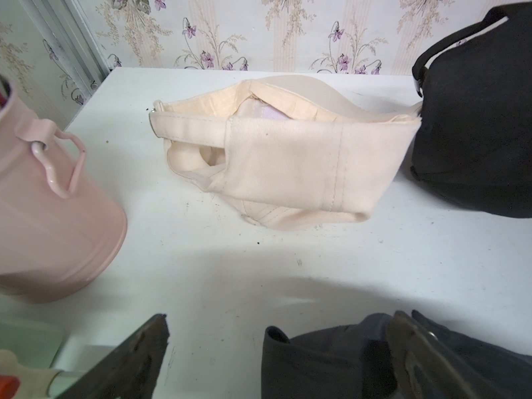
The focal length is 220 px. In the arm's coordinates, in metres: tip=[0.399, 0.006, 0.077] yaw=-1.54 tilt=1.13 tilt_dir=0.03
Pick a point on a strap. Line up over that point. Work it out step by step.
Strap: pixel (473, 29)
Spot straight below the gripper: (279, 334)
Offset right in the picture: about 0.147 m
Offset up in the picture: about 0.182 m
Picture right, in the arm's axes = (cos(yaw), sin(yaw)) = (cos(-1.54), sin(-1.54)) = (0.031, -1.000)
Picture up, in the arm's axes = (-sin(yaw), cos(yaw)) = (1.000, 0.031)
Move = offset right * picture right + offset up * picture up = 0.147 * (0.031, -1.000) + 0.182 * (1.000, 0.031) = (0.187, -0.141) m
New position = tip + move = (0.399, 0.006) + (0.187, -0.141) = (0.586, -0.135) m
Length of the move = sqrt(0.187^2 + (-0.141)^2) = 0.234 m
Lined up before moving (within 0.02 m)? 0.234 >= 0.02, so no
